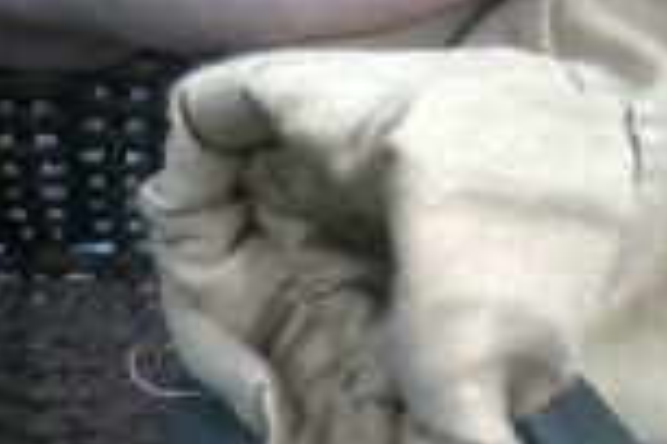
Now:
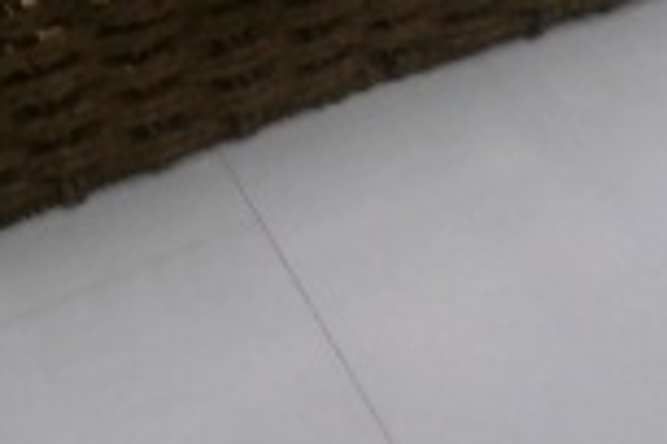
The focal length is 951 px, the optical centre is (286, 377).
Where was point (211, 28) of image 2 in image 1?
out of view
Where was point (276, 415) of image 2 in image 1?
out of view
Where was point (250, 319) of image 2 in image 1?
out of view
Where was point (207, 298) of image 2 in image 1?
out of view
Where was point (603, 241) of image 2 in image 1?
out of view
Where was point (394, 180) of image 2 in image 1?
out of view
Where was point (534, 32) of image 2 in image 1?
out of view
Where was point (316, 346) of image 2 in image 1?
out of view
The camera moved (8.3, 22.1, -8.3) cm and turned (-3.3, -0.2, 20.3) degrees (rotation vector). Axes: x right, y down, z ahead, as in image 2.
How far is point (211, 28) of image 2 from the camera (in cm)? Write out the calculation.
Same point in image 1: out of view, so can't triangulate
Depth ≈ 25.1 cm
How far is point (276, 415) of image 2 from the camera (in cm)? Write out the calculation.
Same point in image 1: out of view, so can't triangulate
Depth ≈ 23.5 cm
